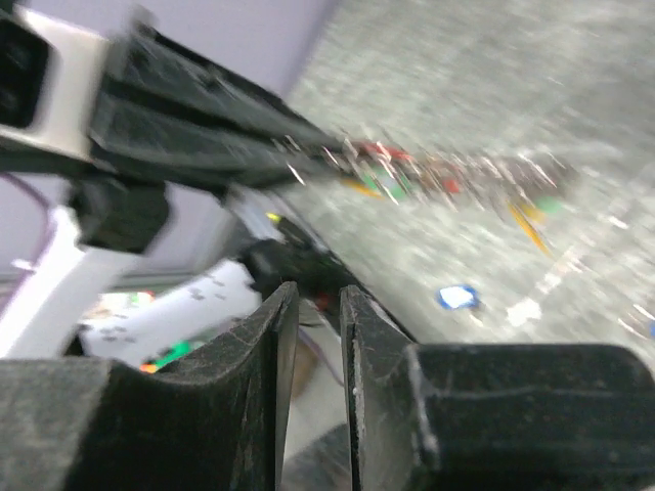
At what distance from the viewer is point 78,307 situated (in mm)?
353

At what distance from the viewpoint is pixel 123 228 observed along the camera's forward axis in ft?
1.011

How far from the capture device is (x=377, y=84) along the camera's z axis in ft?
1.932

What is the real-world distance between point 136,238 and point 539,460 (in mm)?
339

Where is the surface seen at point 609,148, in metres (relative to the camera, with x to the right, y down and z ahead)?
(0.281, -0.096, 0.407)

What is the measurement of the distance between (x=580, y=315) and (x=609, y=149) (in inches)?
6.83

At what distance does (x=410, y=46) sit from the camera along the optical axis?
0.554 m

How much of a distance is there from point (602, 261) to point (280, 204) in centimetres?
47.8

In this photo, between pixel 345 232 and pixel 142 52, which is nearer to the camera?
pixel 142 52

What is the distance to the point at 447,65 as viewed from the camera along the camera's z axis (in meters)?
0.520

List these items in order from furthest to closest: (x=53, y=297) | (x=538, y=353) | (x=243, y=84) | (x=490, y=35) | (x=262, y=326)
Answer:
(x=490, y=35), (x=53, y=297), (x=243, y=84), (x=262, y=326), (x=538, y=353)

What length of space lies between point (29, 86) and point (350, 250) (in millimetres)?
470

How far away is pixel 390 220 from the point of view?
56.8 centimetres

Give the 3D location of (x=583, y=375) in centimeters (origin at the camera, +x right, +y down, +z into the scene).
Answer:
(2.4, 1.3, 3.9)

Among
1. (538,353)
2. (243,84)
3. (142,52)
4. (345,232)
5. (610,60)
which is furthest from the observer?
(345,232)

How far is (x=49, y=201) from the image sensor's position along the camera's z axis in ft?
1.967

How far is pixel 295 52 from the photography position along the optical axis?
0.685 meters

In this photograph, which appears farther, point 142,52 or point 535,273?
point 535,273

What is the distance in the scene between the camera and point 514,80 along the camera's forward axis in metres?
0.468

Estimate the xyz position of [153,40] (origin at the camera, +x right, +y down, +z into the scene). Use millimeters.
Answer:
(-86, -96, 189)

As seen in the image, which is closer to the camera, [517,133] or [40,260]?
[40,260]

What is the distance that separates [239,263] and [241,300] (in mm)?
49

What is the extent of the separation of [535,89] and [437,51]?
144 mm
